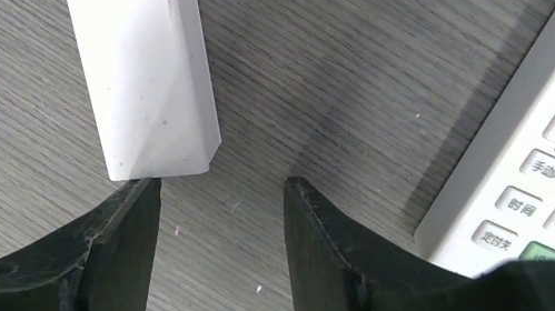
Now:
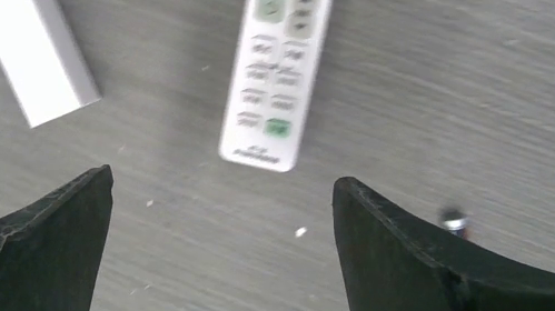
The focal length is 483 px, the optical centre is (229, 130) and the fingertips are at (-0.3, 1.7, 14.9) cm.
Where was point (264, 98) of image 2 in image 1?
[542, 209]
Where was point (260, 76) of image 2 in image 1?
[551, 172]
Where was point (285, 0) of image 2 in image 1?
out of view
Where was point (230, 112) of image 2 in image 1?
[466, 219]
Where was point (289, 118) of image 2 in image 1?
out of view
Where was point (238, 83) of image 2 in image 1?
[501, 177]
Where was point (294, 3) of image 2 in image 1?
out of view
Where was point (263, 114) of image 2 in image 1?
[529, 233]
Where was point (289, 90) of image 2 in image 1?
out of view
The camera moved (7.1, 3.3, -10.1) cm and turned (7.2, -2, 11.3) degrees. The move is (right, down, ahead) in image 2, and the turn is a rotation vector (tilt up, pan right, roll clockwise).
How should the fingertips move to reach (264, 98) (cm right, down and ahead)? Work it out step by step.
Match in image 1: (542, 209)
Lens distortion: small
With the camera's turn undone = (542, 209) rotated by (-7.2, 2, -11.3) degrees = (589, 207)
Disparity in x = 589 - 264 = 325 px
Pixels from centre = 589 - 229 = 360 px
Depth = (focal length · move right - pixels from centre · move ahead) / disparity = (483 · 7.1 - 360 · (-10.1)) / 325 = (3429.3 - (-3636)) / 325 = 7065.3 / 325 = 21.7 cm
Right of the camera = (x - centre x) · depth / focal length = (264 - 229) · 21.7 / 483 = 1.6 cm
Down from the camera = (y - centre y) · depth / focal length = (98 - 130) · 21.7 / 483 = -1.4 cm
From the fingertips = (right, down, depth) - fingertips = (1.6, -1.4, 21.7) - (-0.3, 1.7, 14.9) = (1.9, -3.1, 6.8) cm
Would the fingertips close on that exact spot? no
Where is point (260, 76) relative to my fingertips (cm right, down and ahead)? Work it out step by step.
Match in image 1: (551, 172)
Lens distortion: small
With the camera's turn undone = (551, 172) rotated by (-7.2, 2, -11.3) degrees = (588, 167)
Disparity in x = 588 - 260 = 328 px
Pixels from centre = 588 - 229 = 359 px
Depth = (focal length · move right - pixels from centre · move ahead) / disparity = (483 · 7.1 - 359 · (-10.1)) / 328 = (3429.3 - (-3625.9)) / 328 = 7055.2 / 328 = 21.5 cm
Right of the camera = (x - centre x) · depth / focal length = (260 - 229) · 21.5 / 483 = 1.4 cm
Down from the camera = (y - centre y) · depth / focal length = (76 - 130) · 21.5 / 483 = -2.4 cm
From the fingertips = (right, down, depth) - fingertips = (1.4, -2.4, 21.5) - (-0.3, 1.7, 14.9) = (1.7, -4.1, 6.6) cm
Would the fingertips close on that exact spot? no
